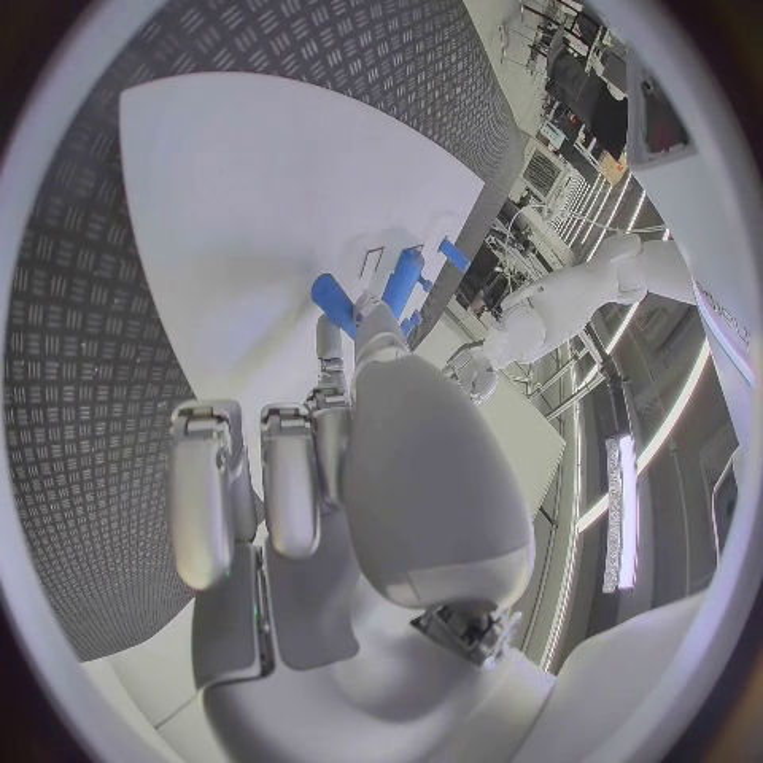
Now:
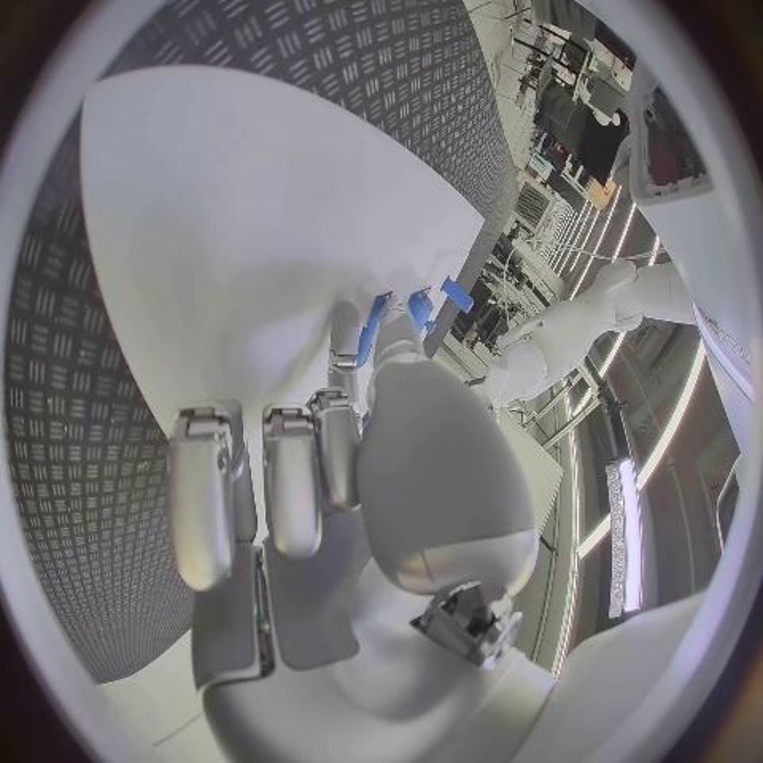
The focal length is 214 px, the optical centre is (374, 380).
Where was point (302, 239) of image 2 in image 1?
[298, 201]
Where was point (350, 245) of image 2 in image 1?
[341, 205]
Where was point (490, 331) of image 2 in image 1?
[496, 299]
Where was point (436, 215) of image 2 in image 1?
[427, 177]
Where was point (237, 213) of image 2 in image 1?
[243, 183]
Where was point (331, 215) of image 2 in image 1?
[322, 180]
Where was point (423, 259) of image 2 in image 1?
[417, 219]
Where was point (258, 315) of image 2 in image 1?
[262, 266]
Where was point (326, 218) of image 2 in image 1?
[318, 183]
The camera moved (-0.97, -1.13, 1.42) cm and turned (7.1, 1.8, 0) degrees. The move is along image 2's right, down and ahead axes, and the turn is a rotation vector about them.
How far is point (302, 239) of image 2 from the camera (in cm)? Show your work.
Same point in image 1: (298, 201)
Lens distortion: too large to triangulate
Depth ≈ 7.3 cm
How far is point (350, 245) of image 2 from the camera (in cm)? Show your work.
Same point in image 1: (341, 205)
Lens distortion: too large to triangulate
Depth ≈ 9.5 cm
